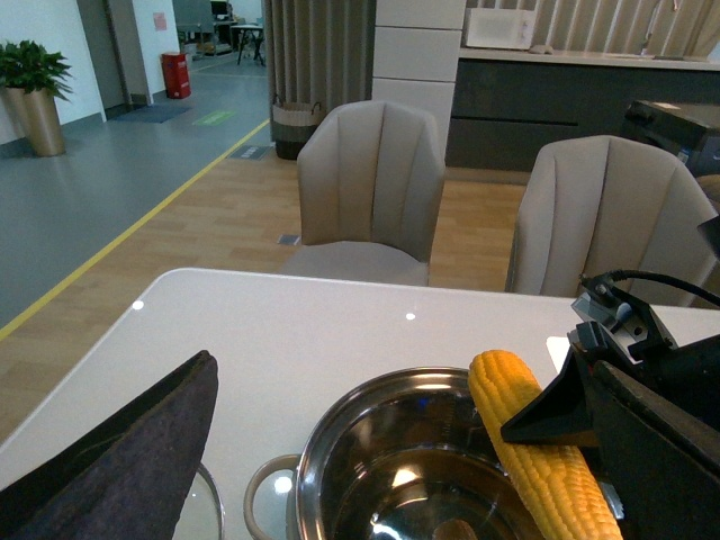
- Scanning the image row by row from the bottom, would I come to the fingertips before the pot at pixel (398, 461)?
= no
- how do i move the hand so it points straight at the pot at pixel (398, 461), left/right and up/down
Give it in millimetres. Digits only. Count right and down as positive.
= +28, +280
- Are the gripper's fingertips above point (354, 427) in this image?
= yes
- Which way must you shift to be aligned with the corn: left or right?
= right
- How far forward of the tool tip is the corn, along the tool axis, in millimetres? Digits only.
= 76
